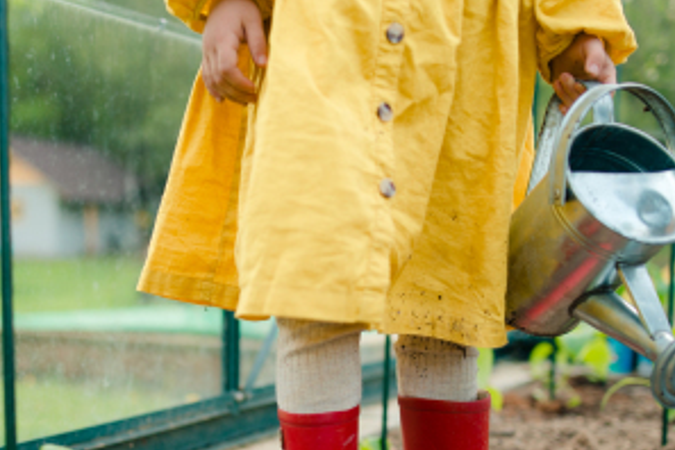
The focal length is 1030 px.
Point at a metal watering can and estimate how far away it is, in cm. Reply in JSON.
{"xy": [610, 239], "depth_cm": 90.0}
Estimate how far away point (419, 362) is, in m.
1.098
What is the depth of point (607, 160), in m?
0.974
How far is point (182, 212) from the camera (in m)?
1.066
